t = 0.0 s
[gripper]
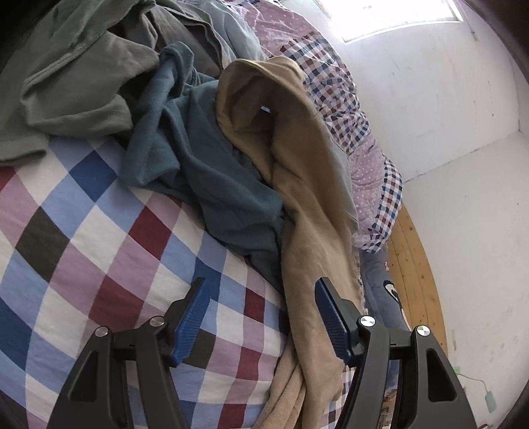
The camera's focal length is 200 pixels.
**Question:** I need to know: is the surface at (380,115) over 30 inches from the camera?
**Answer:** yep

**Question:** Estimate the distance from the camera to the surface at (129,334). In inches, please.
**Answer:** The camera is separated from the surface at (129,334) by 2.5 inches.

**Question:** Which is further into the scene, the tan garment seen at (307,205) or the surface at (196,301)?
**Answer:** Comparing the surface at (196,301) and the tan garment seen at (307,205), the more distant object is the tan garment seen at (307,205).

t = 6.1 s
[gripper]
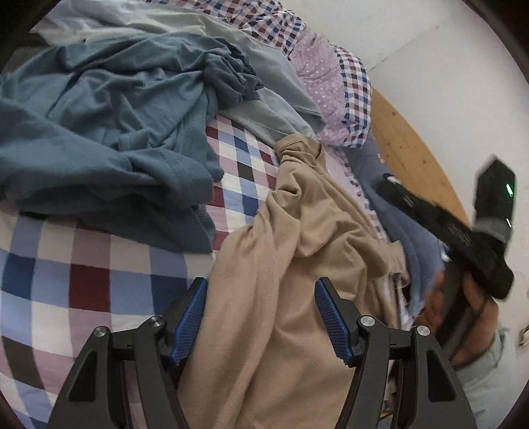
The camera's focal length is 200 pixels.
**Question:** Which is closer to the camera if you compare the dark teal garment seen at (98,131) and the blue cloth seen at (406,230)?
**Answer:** The dark teal garment seen at (98,131) and the blue cloth seen at (406,230) differ in depth, and the closer of them is the dark teal garment.

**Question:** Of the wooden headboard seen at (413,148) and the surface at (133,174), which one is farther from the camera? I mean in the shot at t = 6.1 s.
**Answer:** Depth comparison of the surface at (133,174) and the wooden headboard seen at (413,148): the farther is the wooden headboard seen at (413,148).

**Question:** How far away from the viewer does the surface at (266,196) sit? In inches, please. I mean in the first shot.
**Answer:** In camera coordinates, the surface at (266,196) has a depth of 5.8 inches.

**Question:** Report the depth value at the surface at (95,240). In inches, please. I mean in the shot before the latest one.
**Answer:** The estimated depth of the surface at (95,240) from the camera is 2.7 inches.

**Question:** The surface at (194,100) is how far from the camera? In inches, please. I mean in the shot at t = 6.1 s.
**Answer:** The depth of the surface at (194,100) is 7.5 inches.

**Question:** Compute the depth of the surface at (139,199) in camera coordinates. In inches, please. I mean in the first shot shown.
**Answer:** The camera depth at the surface at (139,199) is 3.9 inches.

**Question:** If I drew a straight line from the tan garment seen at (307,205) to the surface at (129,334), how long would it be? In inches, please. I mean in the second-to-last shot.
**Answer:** The 3D distance between the tan garment seen at (307,205) and the surface at (129,334) comes to 6.5 inches.

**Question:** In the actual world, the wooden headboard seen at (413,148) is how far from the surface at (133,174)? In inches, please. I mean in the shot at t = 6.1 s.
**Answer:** Going straight from the wooden headboard seen at (413,148) to the surface at (133,174) covers 46.8 inches.

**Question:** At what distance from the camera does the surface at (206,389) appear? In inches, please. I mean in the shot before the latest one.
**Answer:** The camera sees the surface at (206,389) at a depth of 3.4 inches.

